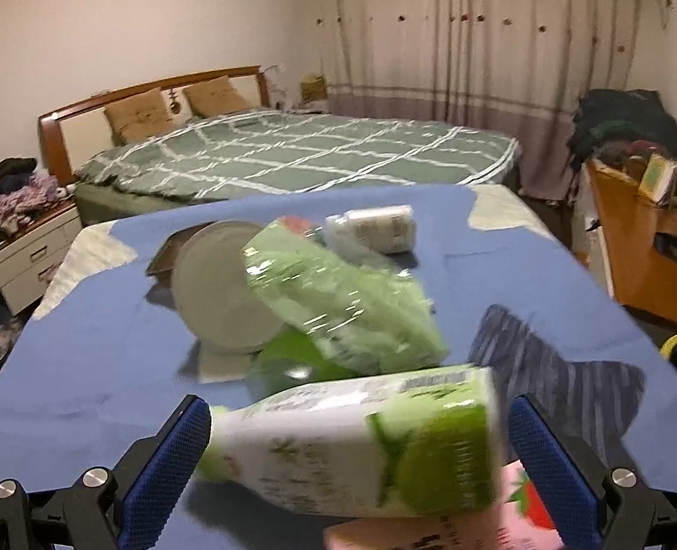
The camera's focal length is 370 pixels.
camera range to the small white jar: 13.5 inches
more remote of the spot at column 160, row 240 and the spot at column 368, row 123: The spot at column 368, row 123
depth of the blue tablecloth at column 78, row 384: 9.0 inches
green plastic bag position in the image: column 339, row 306
which farther the spot at column 263, row 453 or the spot at column 410, row 108: The spot at column 410, row 108
